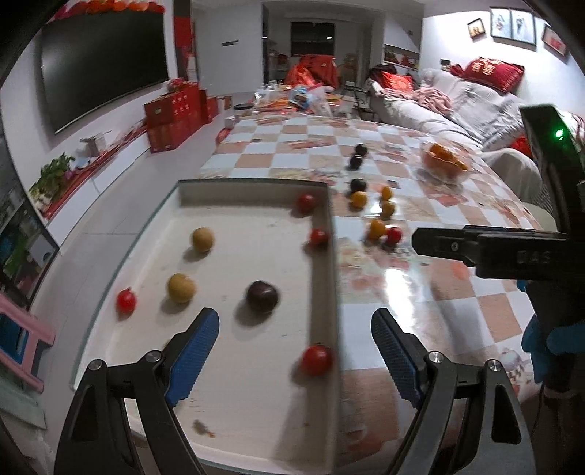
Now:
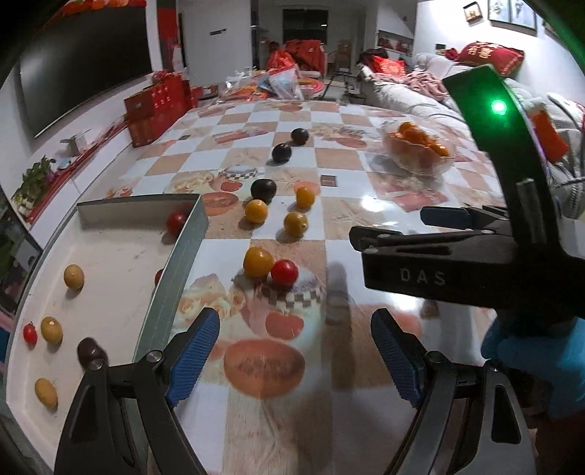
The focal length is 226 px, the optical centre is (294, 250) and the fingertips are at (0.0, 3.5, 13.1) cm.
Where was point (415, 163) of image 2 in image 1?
[444, 175]
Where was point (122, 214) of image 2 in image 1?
[234, 193]
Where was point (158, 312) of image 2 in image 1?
[335, 258]
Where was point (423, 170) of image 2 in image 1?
[449, 179]
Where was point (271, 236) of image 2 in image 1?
[373, 216]
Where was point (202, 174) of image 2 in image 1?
[296, 171]
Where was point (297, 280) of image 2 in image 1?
[399, 241]
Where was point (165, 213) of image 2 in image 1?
[290, 195]
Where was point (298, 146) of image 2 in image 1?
[362, 158]
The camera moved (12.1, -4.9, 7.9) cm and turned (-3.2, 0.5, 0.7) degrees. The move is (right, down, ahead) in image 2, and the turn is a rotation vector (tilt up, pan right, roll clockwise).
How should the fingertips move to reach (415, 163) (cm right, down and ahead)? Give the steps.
In image 1: (444, 175)
Lens distortion: too large to triangulate
Depth ≈ 26.0 cm
Right of the camera ≈ 16.5 cm
Down from the camera ≈ -11.8 cm
From the fingertips = (right, down, depth) - fingertips = (16.5, -11.8, 26.0) - (0.0, 3.5, 13.1) = (16.5, -15.3, 12.9) cm
Is that point where the fingertips would close? no
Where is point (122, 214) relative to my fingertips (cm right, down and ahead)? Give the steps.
In image 1: (234, 193)
Lens distortion: too large to triangulate
Depth ≈ 19.9 cm
Right of the camera ≈ -19.6 cm
Down from the camera ≈ -4.1 cm
From the fingertips = (right, down, depth) - fingertips = (-19.6, -4.1, 19.9) - (0.0, 3.5, 13.1) = (-19.6, -7.6, 6.8) cm
Is that point where the fingertips would close? no
